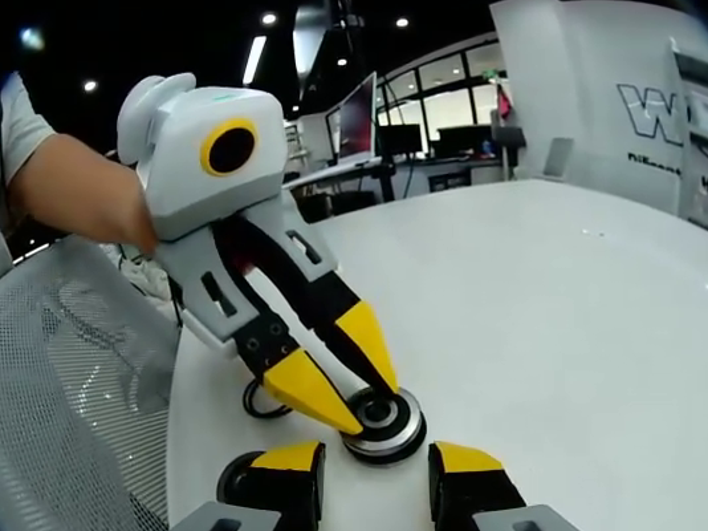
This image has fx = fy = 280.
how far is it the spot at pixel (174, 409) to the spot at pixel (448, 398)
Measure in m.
0.200
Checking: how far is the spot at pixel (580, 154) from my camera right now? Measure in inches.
55.0
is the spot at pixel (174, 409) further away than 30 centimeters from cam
nope
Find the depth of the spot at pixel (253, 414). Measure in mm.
151
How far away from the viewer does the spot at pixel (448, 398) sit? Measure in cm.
13.9
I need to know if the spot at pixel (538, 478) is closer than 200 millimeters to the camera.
yep
